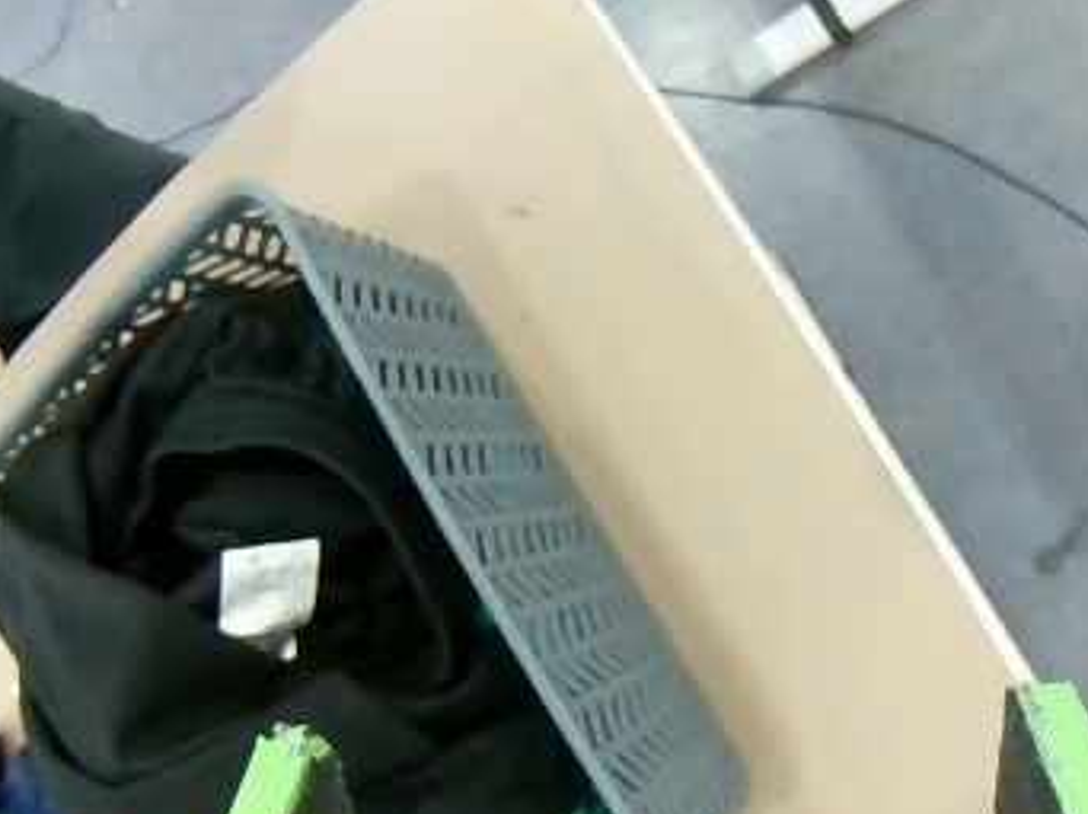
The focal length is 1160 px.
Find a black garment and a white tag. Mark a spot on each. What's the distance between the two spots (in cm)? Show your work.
Black garment: pixel (234, 435), depth ~ 35.7 cm
White tag: pixel (263, 579), depth ~ 36.4 cm
Difference across the image ~ 4.8 cm
Depth difference = 36.4 - 35.7 = 0.7 cm
Straight-line distance = sqrt(difference across the image**2 + depth difference**2) = sqrt(4.8**2 + 0.7**2) = 4.9 cm
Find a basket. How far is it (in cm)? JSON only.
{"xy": [559, 595], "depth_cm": 39.6}
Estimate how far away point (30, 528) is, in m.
0.352
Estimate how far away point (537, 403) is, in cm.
48.3
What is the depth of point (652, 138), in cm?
46.2
